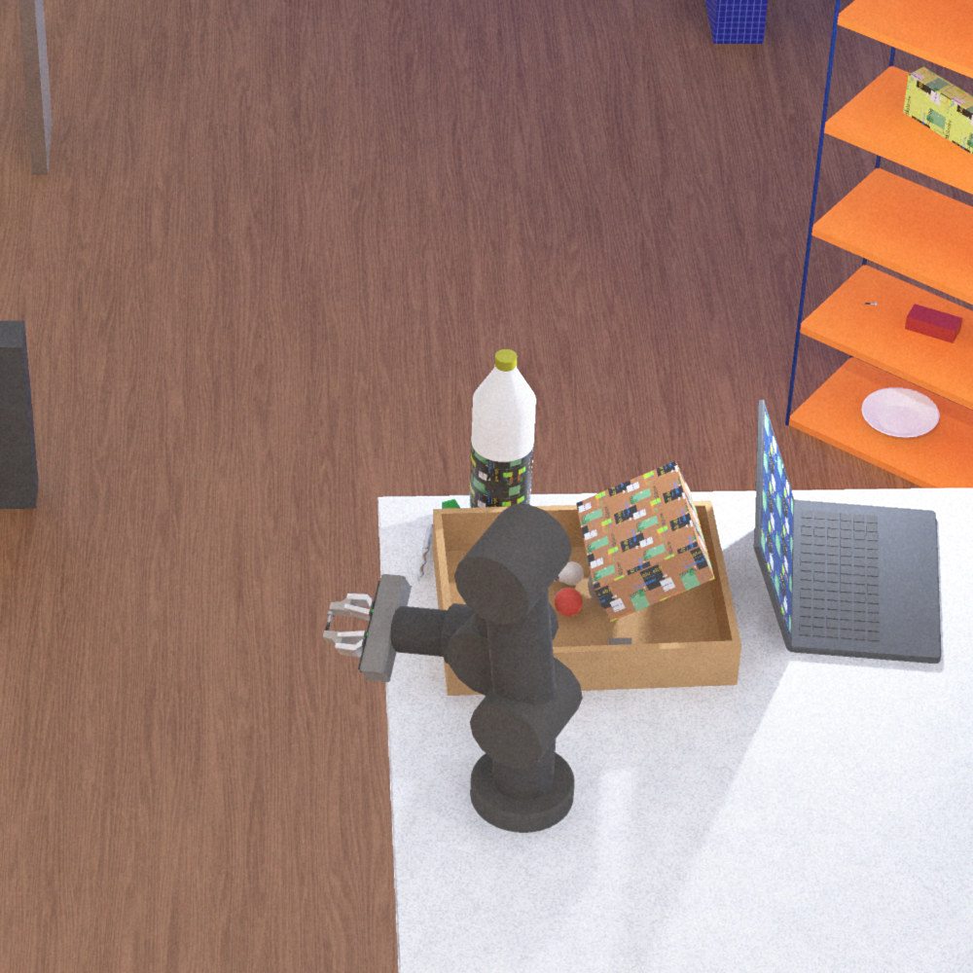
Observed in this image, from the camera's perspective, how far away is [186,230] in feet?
21.29

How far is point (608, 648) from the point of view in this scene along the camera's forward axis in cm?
427.9

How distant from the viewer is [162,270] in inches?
251.33

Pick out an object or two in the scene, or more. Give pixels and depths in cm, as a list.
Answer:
- laptop (846, 569): 450.4 cm
- ball (568, 601): 440.2 cm

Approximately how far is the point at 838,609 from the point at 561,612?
1.283ft

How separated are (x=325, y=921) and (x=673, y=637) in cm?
100.2

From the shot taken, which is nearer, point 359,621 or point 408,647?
point 408,647

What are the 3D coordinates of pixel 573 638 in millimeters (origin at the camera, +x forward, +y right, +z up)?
(4395, 121, -212)

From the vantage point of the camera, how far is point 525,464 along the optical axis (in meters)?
4.47

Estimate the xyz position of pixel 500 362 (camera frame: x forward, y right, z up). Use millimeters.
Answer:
(4363, 20, 172)

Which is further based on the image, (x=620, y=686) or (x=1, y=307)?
(x=1, y=307)

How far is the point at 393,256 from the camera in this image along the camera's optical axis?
21.139ft

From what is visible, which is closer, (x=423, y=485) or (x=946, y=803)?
(x=946, y=803)

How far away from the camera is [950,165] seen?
5.53 metres

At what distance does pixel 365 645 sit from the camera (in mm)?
4114

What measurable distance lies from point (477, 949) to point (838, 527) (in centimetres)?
95.1

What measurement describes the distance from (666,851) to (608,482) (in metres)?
1.89

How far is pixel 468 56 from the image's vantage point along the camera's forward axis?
22.970 ft
